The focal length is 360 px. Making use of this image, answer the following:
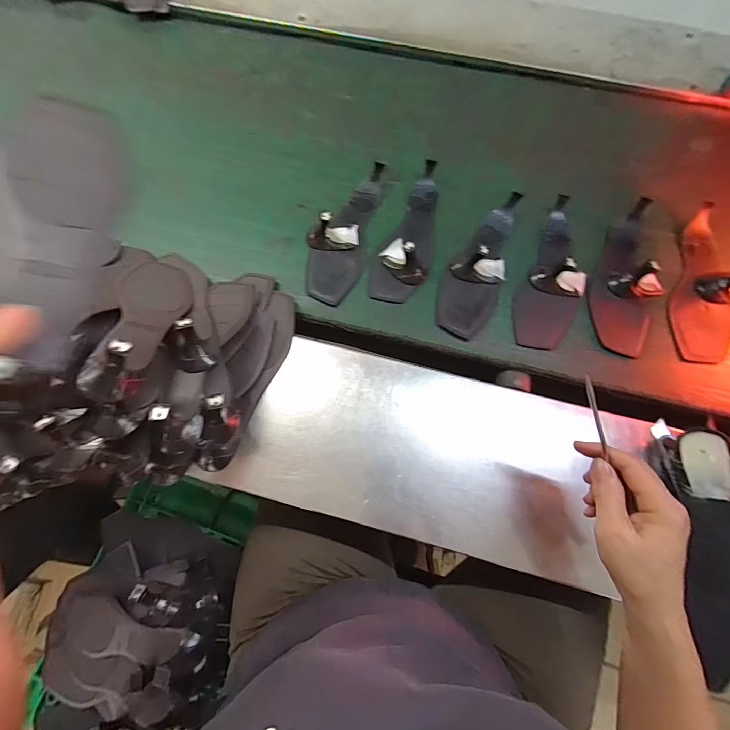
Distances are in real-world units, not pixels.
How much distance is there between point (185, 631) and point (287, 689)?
0.342 meters

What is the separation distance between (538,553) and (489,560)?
5.8 cm

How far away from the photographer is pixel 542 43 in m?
0.703

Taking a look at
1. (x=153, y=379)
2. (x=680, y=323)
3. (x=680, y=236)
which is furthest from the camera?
(x=680, y=236)

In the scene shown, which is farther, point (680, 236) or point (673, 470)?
point (680, 236)

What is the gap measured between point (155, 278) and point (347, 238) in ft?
0.865

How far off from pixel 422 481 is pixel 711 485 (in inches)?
12.09

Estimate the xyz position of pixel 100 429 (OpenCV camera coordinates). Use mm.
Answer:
(-259, 63, 350)

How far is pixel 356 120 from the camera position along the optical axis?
2.060 feet

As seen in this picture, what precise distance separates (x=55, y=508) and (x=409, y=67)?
1.163m

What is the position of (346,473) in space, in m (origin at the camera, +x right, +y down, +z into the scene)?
(-0.022, 0.129, 0.427)

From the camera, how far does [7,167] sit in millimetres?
233

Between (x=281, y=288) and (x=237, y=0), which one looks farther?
(x=237, y=0)

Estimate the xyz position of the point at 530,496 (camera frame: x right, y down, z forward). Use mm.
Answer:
(193, 153, 417)

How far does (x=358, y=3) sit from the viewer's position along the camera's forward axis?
706 millimetres

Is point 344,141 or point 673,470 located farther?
point 344,141

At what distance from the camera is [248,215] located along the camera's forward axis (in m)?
0.560

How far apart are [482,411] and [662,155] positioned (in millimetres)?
544

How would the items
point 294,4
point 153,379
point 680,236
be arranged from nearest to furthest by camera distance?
point 153,379
point 680,236
point 294,4

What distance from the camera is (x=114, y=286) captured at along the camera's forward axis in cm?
41.1

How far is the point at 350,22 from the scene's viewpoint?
68.9 centimetres

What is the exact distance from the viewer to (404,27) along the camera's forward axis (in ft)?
2.219

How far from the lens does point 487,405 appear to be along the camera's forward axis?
0.438 meters
